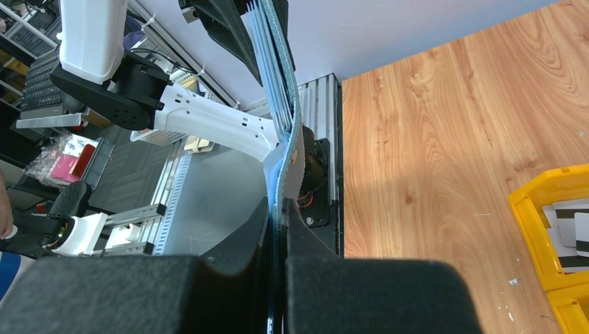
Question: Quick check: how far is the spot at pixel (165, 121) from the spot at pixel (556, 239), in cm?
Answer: My estimate is 54.0 centimetres.

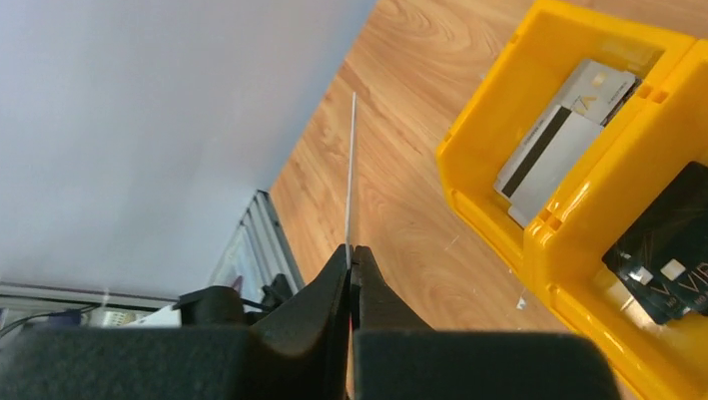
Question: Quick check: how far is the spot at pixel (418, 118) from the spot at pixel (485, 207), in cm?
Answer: My estimate is 18.3 centimetres.

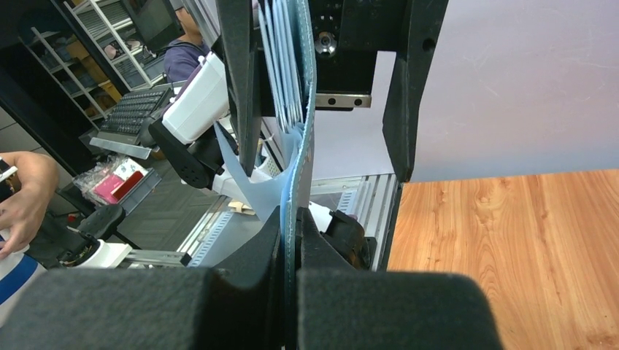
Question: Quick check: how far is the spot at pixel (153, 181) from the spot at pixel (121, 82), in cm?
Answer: My estimate is 142.7 centimetres.

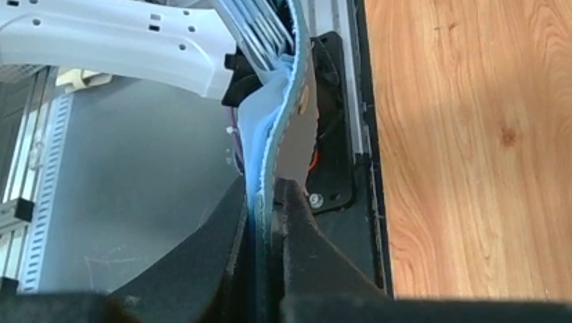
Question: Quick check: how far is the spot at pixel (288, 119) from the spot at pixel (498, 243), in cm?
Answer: My estimate is 36.7 centimetres.

